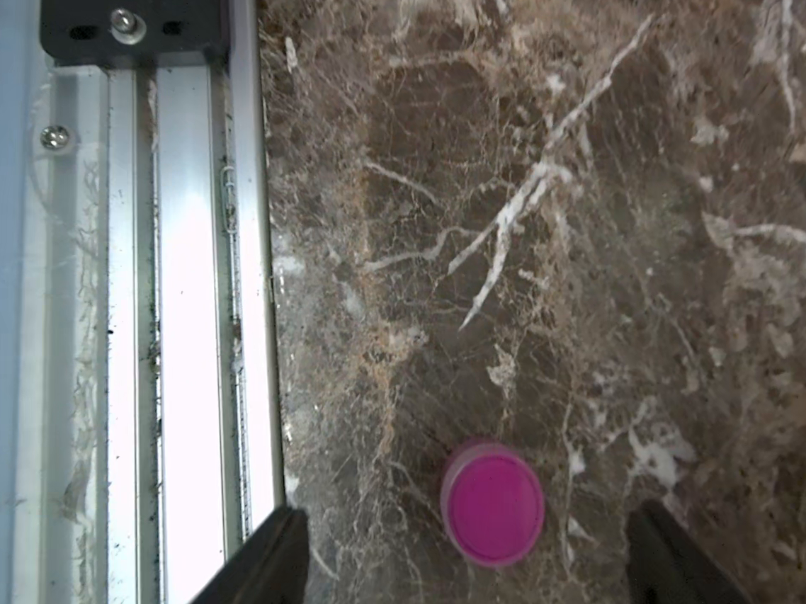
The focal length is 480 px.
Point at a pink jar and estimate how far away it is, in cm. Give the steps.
Location: (494, 515)
Edge pixels: (439, 503), (545, 503)
Apparent span = 545 - 439 = 106 px
True span ≈ 3.5 cm
Distance = focal length × true span / apparent span = 480 × 3.5 / 106 = 15.8 cm
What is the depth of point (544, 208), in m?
0.21
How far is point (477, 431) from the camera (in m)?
0.19
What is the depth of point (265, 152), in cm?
20.2
